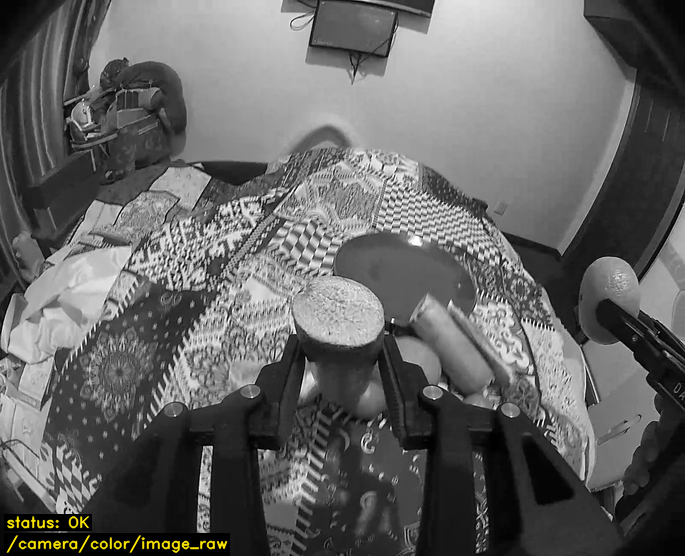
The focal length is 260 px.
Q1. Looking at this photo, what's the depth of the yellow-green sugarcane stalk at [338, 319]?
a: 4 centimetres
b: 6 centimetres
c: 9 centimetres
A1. c

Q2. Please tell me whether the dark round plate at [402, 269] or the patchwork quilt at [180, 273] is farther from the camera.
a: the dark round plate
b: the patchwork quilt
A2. a

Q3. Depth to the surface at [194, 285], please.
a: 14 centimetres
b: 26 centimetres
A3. b

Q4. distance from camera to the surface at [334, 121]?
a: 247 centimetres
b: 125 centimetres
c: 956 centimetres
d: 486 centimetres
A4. b

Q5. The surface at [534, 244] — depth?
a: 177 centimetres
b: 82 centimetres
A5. a

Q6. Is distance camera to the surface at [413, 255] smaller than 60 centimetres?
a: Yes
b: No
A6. a

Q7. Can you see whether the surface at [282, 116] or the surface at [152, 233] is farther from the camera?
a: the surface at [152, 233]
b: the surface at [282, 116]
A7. b

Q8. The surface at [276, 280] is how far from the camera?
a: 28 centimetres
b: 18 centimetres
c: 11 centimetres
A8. a

